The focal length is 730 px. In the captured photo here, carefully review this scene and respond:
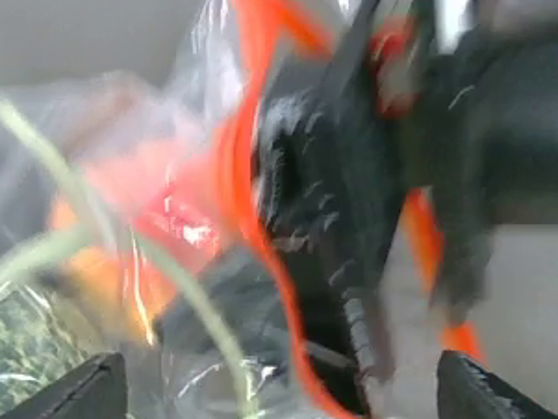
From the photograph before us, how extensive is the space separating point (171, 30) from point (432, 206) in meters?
0.21

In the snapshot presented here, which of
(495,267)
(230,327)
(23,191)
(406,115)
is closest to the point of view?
(406,115)

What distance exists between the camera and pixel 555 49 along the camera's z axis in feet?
0.58

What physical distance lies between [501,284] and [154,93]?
0.616 ft

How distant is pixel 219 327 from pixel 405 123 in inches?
3.42

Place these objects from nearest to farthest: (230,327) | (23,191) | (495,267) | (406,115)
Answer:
(406,115)
(230,327)
(23,191)
(495,267)

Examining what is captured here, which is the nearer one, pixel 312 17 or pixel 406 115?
pixel 406 115

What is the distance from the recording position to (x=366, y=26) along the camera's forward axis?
0.16m

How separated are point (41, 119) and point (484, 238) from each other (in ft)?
0.70

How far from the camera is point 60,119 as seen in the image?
32.8cm

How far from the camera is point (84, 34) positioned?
0.34 m

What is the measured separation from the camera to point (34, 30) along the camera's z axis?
340 mm

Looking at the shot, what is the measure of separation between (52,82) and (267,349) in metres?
0.18

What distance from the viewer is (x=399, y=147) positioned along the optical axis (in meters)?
0.17

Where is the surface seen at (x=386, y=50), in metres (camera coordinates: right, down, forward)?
(0.023, -0.034, 0.160)

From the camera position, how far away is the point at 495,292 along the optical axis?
346 millimetres

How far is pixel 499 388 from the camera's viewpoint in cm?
11.8

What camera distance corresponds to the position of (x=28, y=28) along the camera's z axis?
0.34m

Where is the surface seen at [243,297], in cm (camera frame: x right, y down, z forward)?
(-1.0, 2.5, 20.6)

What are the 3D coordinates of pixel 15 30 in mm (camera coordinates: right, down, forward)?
(-121, -81, 338)

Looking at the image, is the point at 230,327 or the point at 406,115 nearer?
the point at 406,115

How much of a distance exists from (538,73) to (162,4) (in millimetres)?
228
